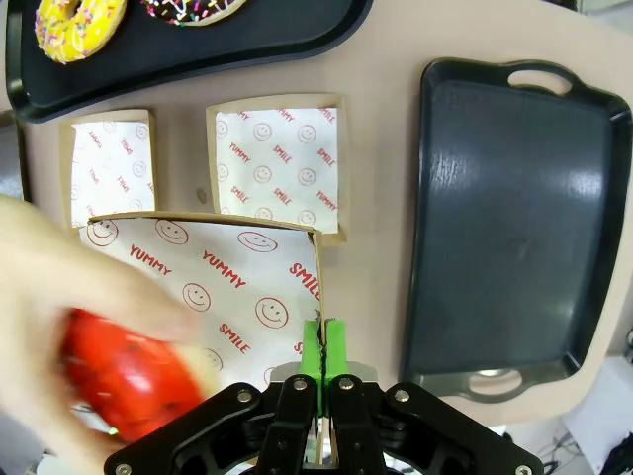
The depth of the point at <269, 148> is 13.9 inches.
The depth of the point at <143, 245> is 6.0 inches.
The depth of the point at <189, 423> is 3.5 inches.
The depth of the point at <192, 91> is 13.2 inches.
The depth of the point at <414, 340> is 16.3 inches.
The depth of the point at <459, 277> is 15.2 inches.
